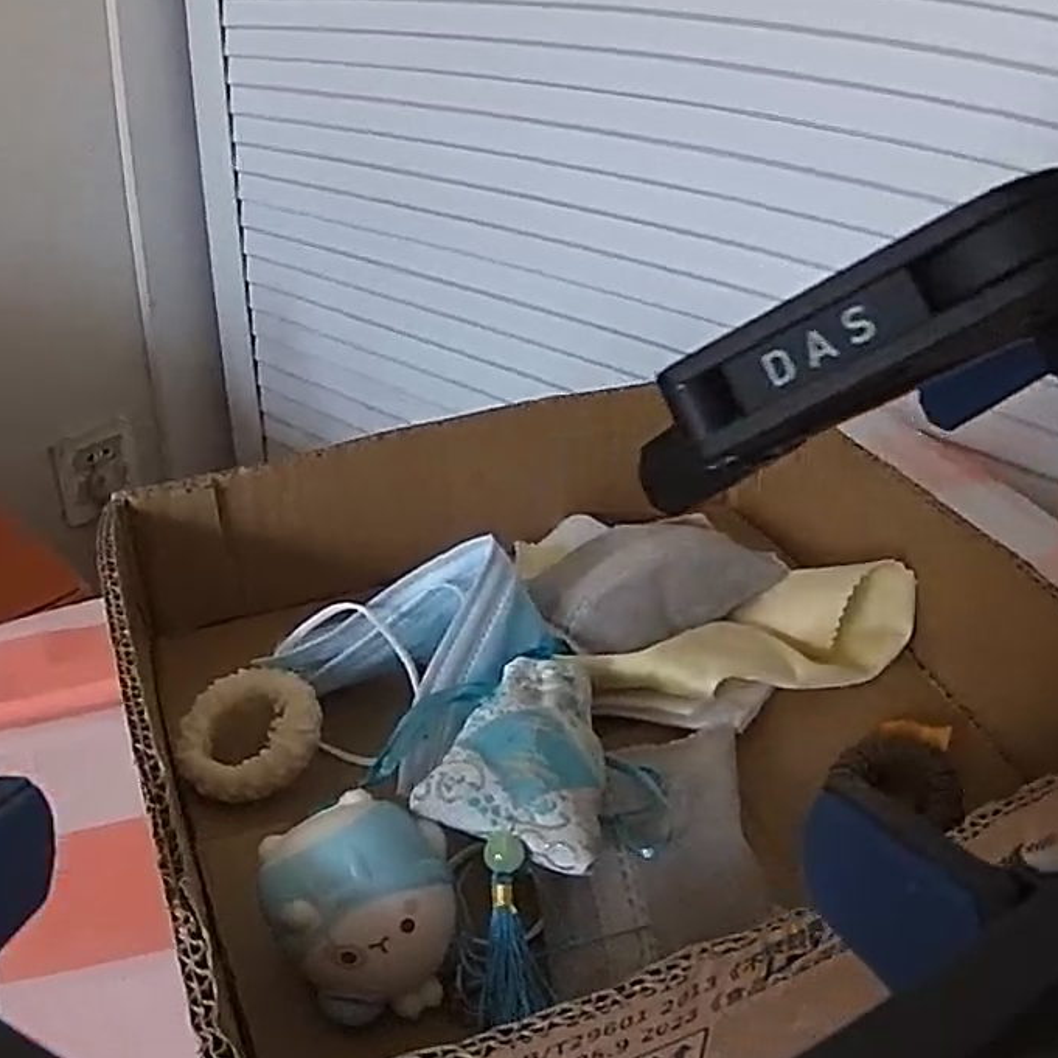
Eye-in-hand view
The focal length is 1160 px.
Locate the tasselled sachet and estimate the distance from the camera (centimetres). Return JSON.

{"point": [515, 786], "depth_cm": 27.6}

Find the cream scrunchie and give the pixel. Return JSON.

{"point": [257, 740]}

